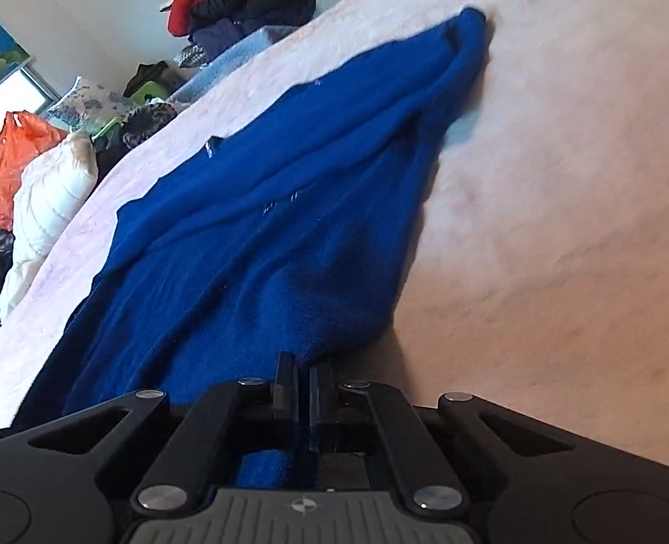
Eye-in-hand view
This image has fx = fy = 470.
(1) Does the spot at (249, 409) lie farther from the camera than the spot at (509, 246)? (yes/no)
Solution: No
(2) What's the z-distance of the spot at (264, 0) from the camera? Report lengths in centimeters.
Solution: 163.5cm
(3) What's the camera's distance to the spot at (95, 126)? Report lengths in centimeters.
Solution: 223.6cm
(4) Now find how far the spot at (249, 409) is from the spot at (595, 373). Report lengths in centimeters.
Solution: 10.2cm
